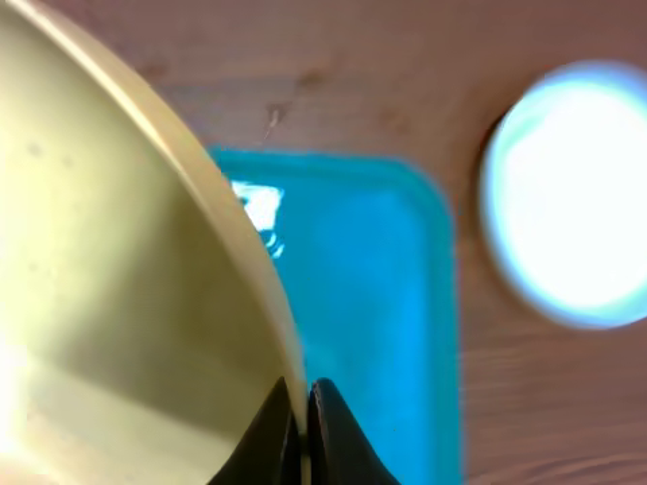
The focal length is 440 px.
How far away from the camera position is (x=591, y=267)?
1.074 feet

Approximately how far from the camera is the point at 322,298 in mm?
276

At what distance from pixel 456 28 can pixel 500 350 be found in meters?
0.23

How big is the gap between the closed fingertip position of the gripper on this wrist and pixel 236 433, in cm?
3.2

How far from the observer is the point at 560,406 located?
31.4 centimetres

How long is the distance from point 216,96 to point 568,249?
26.9cm

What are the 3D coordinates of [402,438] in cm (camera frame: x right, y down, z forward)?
(5.0, 12.5, 28.0)

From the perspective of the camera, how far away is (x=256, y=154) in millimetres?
274

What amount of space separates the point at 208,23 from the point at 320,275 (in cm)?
17.8

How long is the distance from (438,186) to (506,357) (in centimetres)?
12.7

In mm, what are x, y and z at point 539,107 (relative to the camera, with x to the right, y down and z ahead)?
(156, -98, 320)

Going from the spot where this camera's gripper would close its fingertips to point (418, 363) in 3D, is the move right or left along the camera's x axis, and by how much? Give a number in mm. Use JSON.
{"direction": "right", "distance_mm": 66}

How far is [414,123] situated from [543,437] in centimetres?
23.6

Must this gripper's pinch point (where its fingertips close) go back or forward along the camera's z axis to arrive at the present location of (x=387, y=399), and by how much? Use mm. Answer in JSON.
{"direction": "forward", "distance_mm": 185}

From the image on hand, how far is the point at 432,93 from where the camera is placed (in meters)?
0.31

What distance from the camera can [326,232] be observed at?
28.1 centimetres

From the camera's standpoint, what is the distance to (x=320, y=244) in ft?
0.92

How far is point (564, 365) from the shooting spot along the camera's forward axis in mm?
318

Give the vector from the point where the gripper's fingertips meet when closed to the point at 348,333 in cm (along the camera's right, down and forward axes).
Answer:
(2.0, 2.3, 18.3)

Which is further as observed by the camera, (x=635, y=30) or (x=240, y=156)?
(x=635, y=30)

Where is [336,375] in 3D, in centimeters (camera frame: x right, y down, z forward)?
(0.8, 8.3, 27.3)

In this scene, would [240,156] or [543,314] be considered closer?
[240,156]

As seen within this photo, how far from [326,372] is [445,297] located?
0.09m

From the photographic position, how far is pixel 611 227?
335 mm

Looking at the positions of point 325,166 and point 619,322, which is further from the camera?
point 619,322
